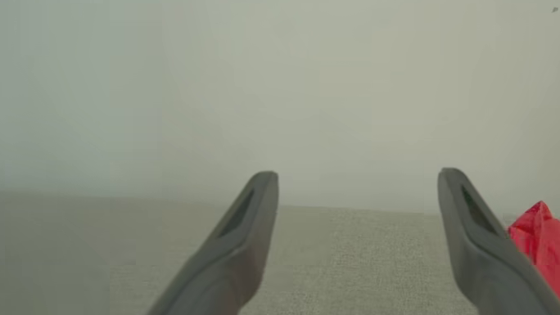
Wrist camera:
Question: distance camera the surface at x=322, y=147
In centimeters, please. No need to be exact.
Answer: 55 cm

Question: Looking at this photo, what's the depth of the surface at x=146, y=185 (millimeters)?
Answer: 639 mm

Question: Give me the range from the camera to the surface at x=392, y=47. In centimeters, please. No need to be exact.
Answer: 48 cm

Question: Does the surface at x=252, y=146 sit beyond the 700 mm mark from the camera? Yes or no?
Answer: no

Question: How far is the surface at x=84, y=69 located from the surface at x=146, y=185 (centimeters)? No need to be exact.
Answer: 17 cm

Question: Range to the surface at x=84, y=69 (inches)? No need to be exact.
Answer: 23 in

